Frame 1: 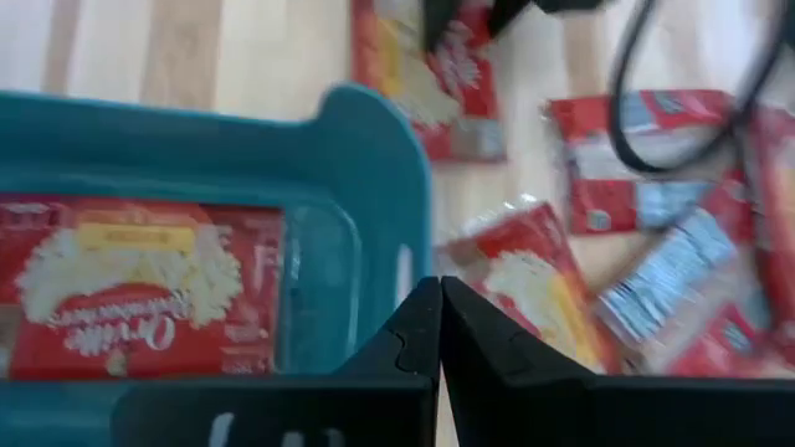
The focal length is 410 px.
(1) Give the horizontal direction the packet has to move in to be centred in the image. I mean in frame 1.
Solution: right
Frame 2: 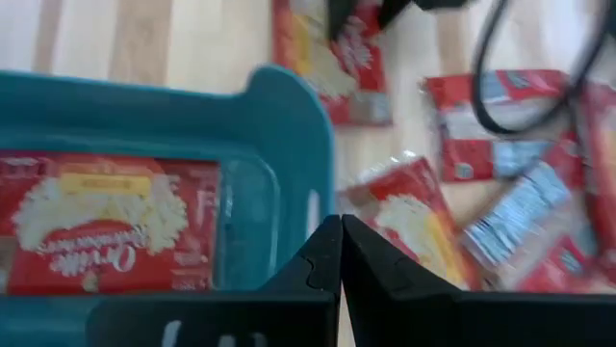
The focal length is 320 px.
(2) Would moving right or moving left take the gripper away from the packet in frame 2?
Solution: right
